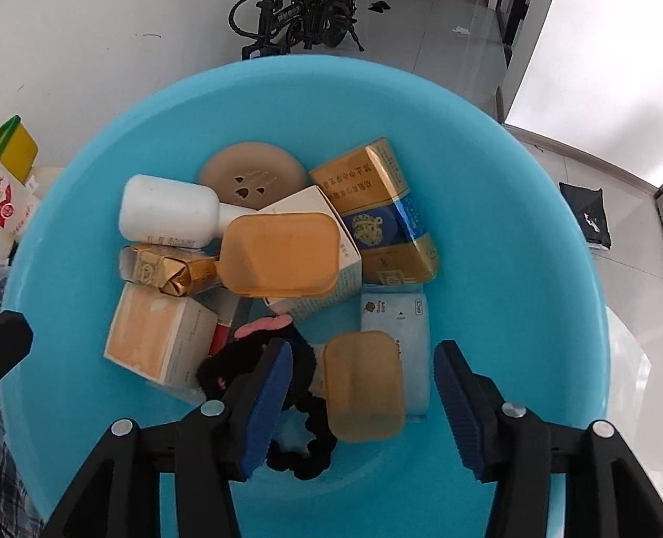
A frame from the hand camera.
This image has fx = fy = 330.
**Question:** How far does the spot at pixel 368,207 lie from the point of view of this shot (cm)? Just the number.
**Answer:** 18.0

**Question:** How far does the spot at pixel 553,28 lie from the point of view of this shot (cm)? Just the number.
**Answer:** 68.3

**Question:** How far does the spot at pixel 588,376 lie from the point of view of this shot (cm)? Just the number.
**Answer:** 8.7

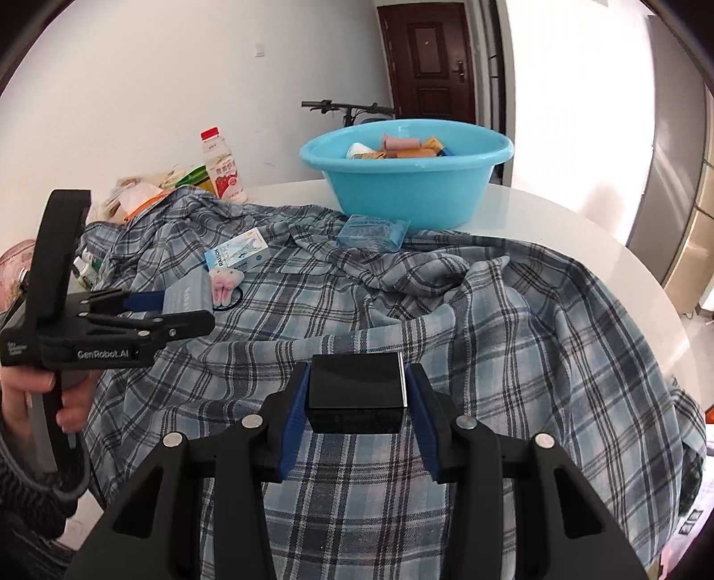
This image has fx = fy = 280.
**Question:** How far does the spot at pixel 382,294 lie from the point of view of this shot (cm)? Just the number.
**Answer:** 27.4

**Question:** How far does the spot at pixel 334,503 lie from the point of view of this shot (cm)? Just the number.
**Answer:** 15.0

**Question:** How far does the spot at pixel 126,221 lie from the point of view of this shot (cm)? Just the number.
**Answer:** 45.7

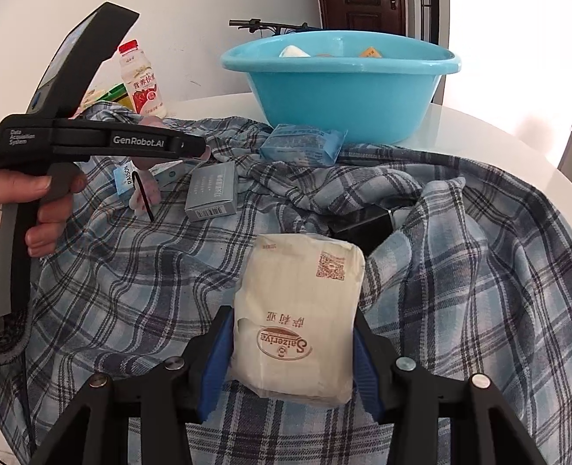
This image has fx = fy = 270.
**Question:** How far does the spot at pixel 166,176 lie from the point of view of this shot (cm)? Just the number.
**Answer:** 29.6

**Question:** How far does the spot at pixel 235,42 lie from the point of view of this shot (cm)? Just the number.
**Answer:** 140.8

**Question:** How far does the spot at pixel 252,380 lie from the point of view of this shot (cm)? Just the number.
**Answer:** 9.8

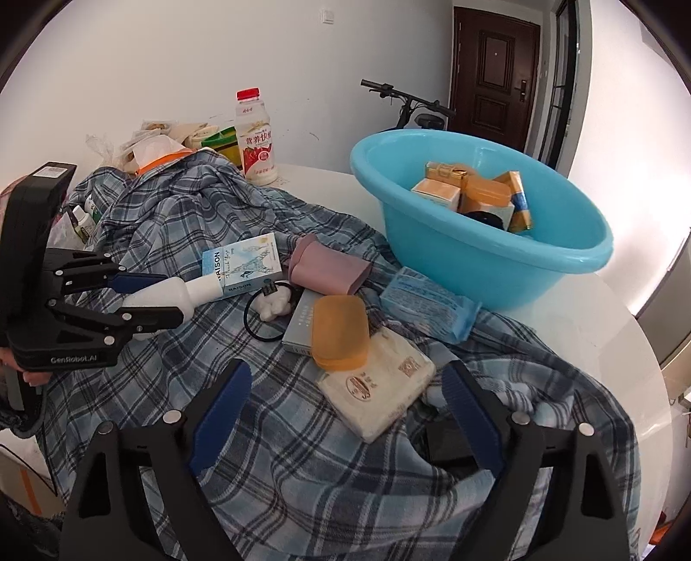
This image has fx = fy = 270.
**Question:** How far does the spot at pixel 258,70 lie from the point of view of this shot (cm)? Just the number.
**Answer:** 72.7

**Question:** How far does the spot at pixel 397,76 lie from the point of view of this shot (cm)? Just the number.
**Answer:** 156.8

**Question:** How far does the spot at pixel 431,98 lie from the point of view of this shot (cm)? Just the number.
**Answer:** 234.9

